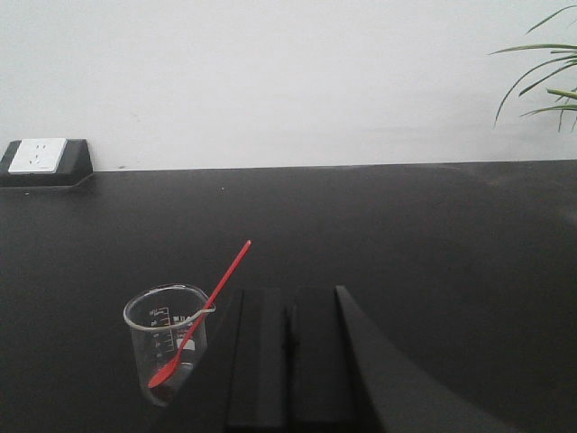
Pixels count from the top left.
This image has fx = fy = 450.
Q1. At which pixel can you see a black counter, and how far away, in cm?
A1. (406, 234), 61.6 centimetres

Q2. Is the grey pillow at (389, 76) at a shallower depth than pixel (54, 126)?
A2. Not in this picture

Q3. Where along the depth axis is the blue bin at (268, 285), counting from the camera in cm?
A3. Not visible

